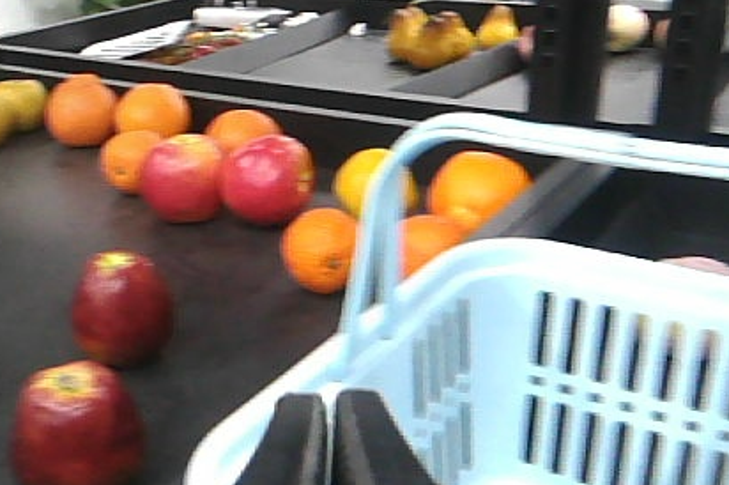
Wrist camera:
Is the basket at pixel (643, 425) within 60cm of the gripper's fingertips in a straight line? yep
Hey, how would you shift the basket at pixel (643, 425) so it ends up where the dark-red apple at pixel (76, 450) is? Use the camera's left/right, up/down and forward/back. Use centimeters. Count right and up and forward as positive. -30.7, -1.7, +1.6
